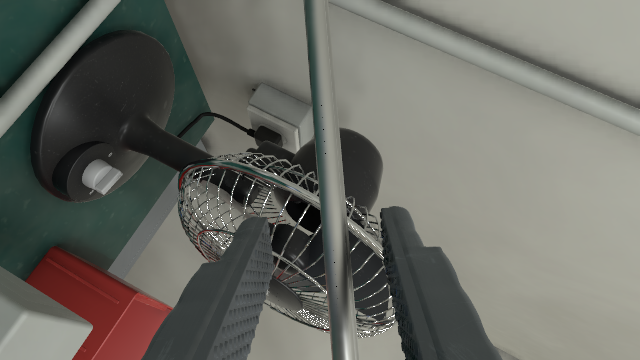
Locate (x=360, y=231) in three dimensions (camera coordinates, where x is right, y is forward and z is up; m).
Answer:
(0.032, 0.385, -0.040)

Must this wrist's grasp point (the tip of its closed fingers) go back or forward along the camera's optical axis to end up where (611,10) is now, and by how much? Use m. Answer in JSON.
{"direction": "forward", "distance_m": 0.146}

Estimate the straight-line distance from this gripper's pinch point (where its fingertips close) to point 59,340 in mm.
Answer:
264

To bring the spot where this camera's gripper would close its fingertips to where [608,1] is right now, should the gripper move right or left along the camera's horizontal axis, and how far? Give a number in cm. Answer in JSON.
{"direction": "right", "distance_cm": 20.2}

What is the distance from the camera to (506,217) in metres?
0.709

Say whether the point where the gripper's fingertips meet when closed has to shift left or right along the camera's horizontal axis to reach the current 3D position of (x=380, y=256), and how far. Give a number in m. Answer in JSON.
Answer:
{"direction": "right", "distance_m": 0.046}

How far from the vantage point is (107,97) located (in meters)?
0.507

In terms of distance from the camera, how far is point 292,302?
470mm

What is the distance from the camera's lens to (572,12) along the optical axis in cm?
37.0

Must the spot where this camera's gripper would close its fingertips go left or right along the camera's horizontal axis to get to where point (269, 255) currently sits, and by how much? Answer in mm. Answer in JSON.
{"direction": "left", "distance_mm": 23}

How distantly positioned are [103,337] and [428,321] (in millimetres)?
517

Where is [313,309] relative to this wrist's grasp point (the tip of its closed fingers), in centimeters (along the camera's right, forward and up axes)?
(-0.9, 26.4, -10.0)

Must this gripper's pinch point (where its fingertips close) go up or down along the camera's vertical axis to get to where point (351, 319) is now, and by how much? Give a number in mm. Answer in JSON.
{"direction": "down", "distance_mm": 23}

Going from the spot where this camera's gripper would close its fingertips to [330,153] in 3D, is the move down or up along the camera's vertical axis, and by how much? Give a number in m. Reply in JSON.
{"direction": "up", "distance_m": 0.034}

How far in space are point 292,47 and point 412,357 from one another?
1.762 feet

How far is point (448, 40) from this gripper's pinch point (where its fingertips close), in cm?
29.4

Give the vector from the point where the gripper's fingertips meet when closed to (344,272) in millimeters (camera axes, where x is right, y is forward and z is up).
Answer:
(6, -39, -7)

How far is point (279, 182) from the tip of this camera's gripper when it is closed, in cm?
18.4

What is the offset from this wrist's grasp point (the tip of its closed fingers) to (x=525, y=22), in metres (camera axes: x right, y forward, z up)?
(0.165, 0.192, 0.153)

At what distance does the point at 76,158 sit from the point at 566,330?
0.961m
